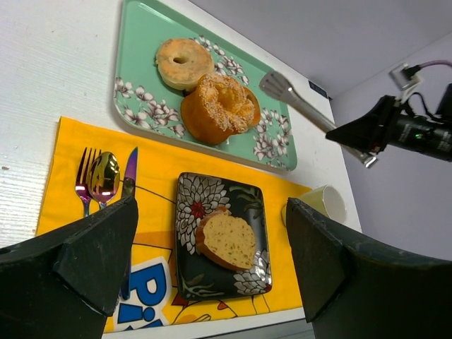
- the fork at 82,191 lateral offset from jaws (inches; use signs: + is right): -7
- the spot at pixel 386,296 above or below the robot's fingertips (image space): below
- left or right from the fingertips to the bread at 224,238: right
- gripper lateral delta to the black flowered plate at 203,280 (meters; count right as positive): -0.02
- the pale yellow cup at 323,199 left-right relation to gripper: right
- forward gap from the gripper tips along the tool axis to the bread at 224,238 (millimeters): 118
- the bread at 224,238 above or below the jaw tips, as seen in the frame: below
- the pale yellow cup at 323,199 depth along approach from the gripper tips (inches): 9
